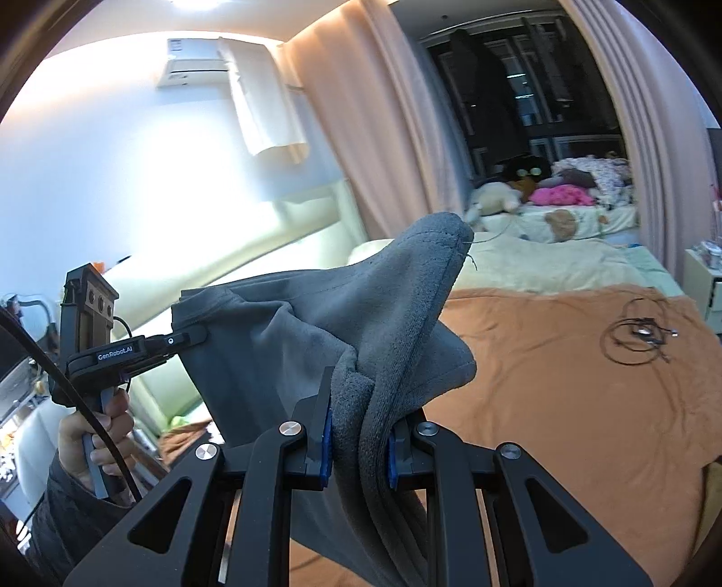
### closer to camera: the point at (388, 85) or the point at (192, 362)? Answer in a sentence.
Measured from the camera, the closer of the point at (388, 85) and the point at (192, 362) is the point at (192, 362).

### closer to camera: the point at (277, 161) or the point at (238, 270)? Answer in a sentence.
Measured from the camera, the closer of the point at (277, 161) and the point at (238, 270) is the point at (238, 270).

### closer to camera: the point at (580, 213) or the point at (213, 466)? Answer in a sentence.
Measured from the camera, the closer of the point at (580, 213) and the point at (213, 466) is the point at (213, 466).

### Does the point at (298, 256) fall at a range of less than 0.64 meters from the camera?
no

### How far apart, point to point, are the point at (298, 256) and the point at (213, 466), in m? Answer in a sentence.
The straight-line distance between the point at (298, 256) and the point at (213, 466) is 1.43 meters.

### For the log: distance between the point at (388, 85) and the point at (238, 270), in m? Reply in plain English.
Straight-line distance, the point at (388, 85) to the point at (238, 270): 1.34 meters.

